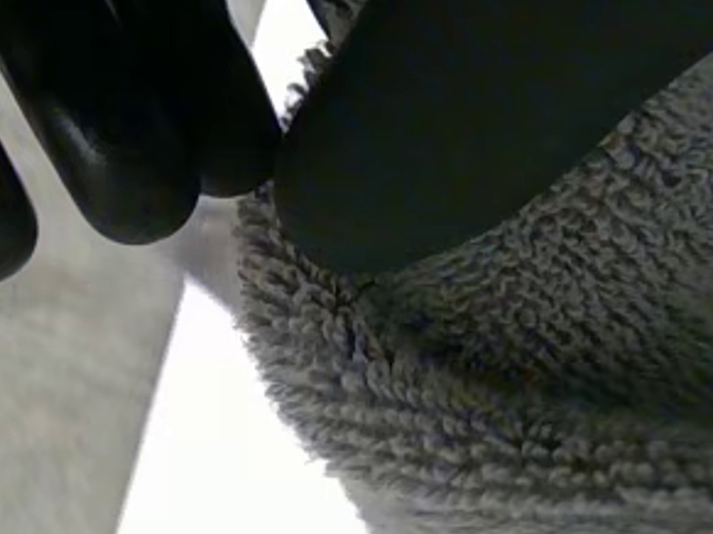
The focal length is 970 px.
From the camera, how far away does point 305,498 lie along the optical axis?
1.496 feet

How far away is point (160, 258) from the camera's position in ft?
2.09

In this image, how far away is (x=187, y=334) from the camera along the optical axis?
1.995 ft

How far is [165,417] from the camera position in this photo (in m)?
0.59

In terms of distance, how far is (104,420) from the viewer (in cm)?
59.2

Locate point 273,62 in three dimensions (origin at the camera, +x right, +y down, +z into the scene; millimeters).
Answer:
(-60, -145, 677)

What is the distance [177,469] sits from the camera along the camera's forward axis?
0.55m

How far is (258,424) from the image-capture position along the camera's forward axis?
1.659 feet

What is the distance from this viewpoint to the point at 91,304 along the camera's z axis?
0.60 metres

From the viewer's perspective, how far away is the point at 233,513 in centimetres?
49.4
